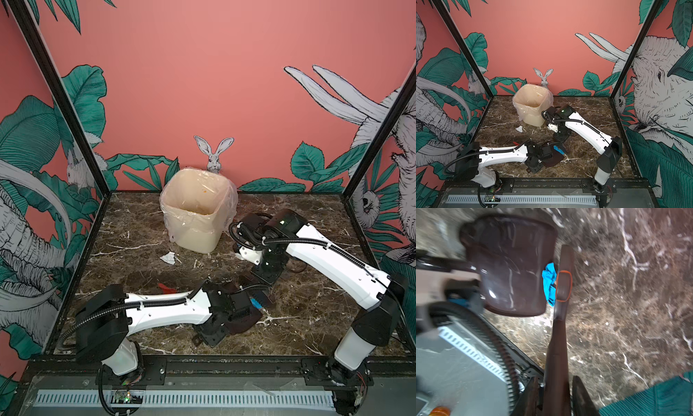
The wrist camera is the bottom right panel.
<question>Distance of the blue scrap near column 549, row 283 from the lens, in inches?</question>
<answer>9.5 in</answer>
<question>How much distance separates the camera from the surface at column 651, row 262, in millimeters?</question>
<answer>239 mm</answer>
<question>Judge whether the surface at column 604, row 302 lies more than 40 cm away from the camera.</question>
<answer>No</answer>
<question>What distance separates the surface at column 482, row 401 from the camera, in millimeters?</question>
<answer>417 mm</answer>
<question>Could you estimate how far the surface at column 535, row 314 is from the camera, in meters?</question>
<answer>0.278 m</answer>
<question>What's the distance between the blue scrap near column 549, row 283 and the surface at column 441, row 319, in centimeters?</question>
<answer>17.7 cm</answer>
